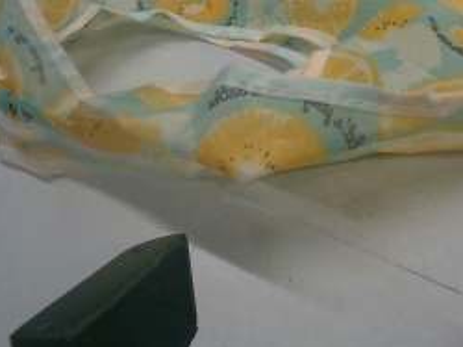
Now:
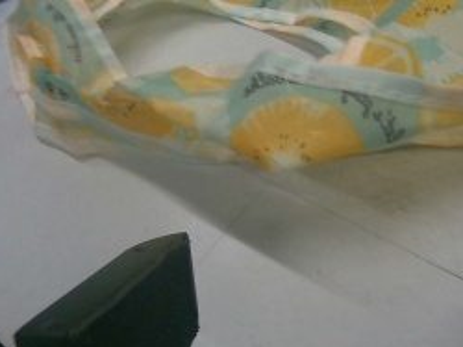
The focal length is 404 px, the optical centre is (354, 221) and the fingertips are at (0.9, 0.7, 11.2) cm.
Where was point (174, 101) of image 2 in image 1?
[139, 117]
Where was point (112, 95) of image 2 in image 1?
[77, 114]
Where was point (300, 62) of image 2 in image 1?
[263, 74]
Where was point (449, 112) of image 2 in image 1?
[406, 118]
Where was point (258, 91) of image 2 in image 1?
[221, 104]
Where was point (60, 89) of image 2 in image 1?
[23, 110]
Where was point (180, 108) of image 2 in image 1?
[145, 124]
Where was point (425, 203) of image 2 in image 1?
[391, 208]
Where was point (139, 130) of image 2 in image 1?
[106, 149]
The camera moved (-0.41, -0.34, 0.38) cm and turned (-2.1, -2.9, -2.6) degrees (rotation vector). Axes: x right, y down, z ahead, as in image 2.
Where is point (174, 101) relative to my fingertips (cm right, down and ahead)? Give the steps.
Same point in image 1: (139, 117)
Lens distortion: small
Corrected for the turn = (139, 117) rotated by (2.1, 2.9, 2.6) degrees = (168, 95)
Parallax in x = 168 - 174 = -6 px, too small to triangulate
Depth ≈ 13.9 cm
Right of the camera = (x - centre x) · depth / focal length = (174 - 354) · 13.9 / 404 = -6.2 cm
Down from the camera = (y - centre y) · depth / focal length = (101 - 221) · 13.9 / 404 = -4.1 cm
Offset = (right, down, depth) - fingertips = (-6.2, -4.1, 13.9) - (0.9, 0.7, 11.2) = (-7.1, -4.8, 2.7) cm
Would the fingertips close on that exact spot? no
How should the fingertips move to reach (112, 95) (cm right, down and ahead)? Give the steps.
Same point in image 1: (77, 114)
Lens distortion: small
Corrected for the turn = (77, 114) rotated by (2.1, 2.9, 2.6) degrees = (109, 90)
Parallax in y = 90 - 95 = -5 px, too small to triangulate
Depth ≈ 16.0 cm
Right of the camera ≈ -9.7 cm
Down from the camera ≈ -5.1 cm
Offset = (right, down, depth) - fingertips = (-9.7, -5.1, 16.0) - (0.9, 0.7, 11.2) = (-10.6, -5.8, 4.8) cm
Would the fingertips close on that exact spot? no
